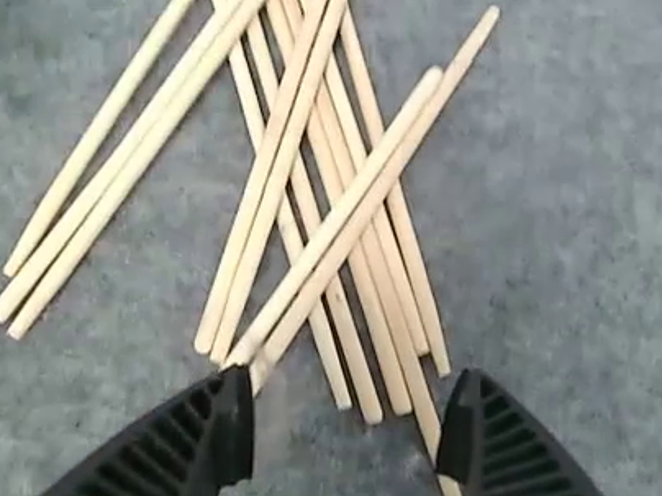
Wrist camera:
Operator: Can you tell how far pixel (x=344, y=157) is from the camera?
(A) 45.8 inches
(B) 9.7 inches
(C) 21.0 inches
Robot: (B)
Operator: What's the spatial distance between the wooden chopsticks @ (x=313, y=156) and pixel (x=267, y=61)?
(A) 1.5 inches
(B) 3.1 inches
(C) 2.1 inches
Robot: (A)
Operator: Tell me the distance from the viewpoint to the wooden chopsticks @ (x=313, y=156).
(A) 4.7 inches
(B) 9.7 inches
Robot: (B)
